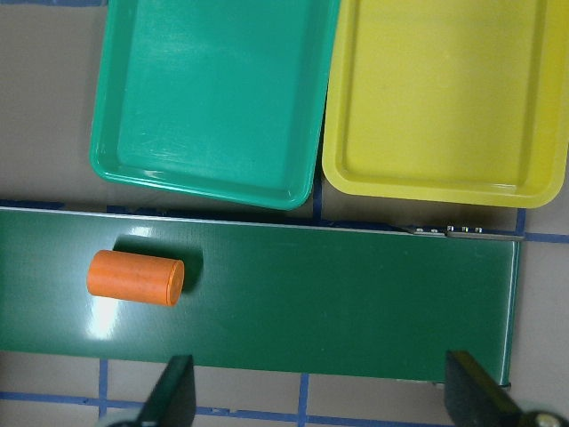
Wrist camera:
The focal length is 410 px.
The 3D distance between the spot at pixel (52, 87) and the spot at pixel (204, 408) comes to 17 in.
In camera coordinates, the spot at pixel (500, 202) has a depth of 18 in.
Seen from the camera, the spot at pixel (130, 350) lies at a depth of 17 in.
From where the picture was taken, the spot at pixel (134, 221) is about 17 in away.
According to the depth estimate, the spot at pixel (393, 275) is 16 in from the camera.
